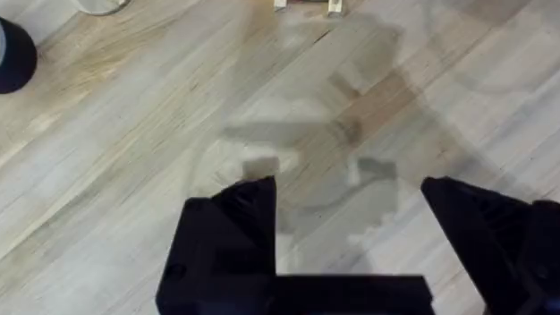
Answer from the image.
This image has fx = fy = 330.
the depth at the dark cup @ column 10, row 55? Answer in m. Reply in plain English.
The dark cup @ column 10, row 55 sits about 0.378 m away.

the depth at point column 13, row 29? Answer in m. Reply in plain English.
0.391 m from the camera.

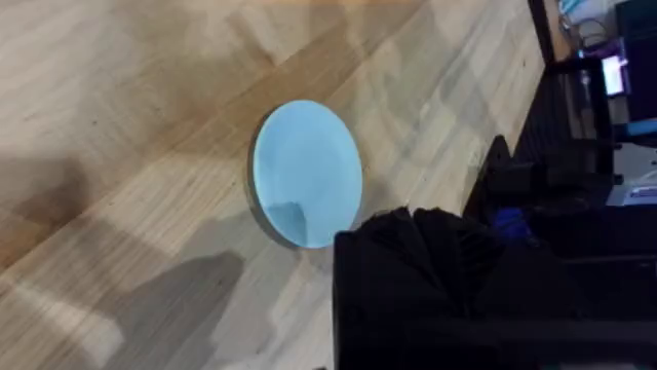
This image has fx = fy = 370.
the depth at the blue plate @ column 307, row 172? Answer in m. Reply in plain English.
The blue plate @ column 307, row 172 sits about 0.290 m away.

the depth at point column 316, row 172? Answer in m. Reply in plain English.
0.298 m from the camera.

